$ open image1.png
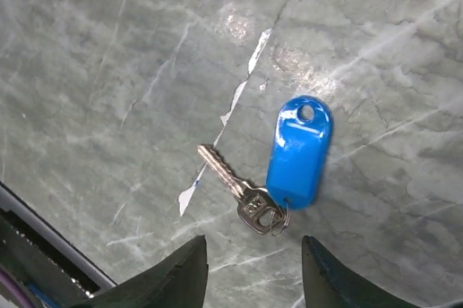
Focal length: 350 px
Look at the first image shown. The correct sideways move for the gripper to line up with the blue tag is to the right.
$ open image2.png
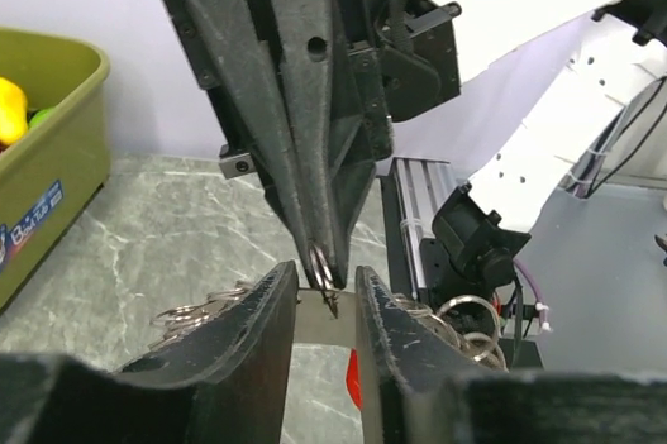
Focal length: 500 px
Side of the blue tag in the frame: left.
